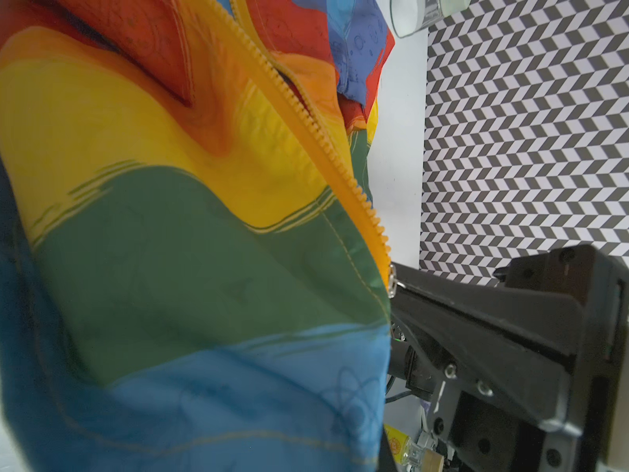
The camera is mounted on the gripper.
(1) Less than 46 cm between the lens and the spot at x=471, y=144?
Solution: no
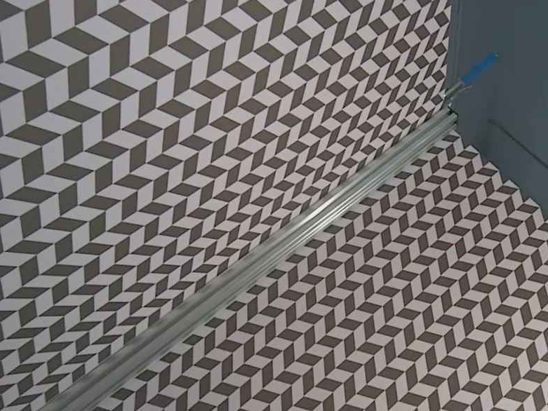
(2) Less than 50 cm between the lens and the spot at x=374, y=81?
Solution: no
